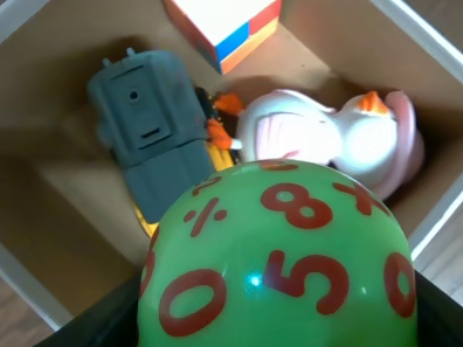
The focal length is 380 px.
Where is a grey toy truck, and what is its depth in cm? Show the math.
Pixel: (146, 127)
Endpoints: (111, 151), (201, 106)
Span in pixels = √((201 - 111)² + (151 - 106)²) = 101 px
True span ≈ 4.7 cm
Distance = focal length · true span / span in pixels = 380 · 4.7 / 101 = 17.7 cm
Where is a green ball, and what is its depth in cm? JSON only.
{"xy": [275, 266], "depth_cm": 6.5}
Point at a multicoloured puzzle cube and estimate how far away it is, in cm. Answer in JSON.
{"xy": [220, 0], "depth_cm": 20.5}
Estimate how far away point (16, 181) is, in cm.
20.3
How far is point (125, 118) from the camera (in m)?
0.177
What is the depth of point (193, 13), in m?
0.204
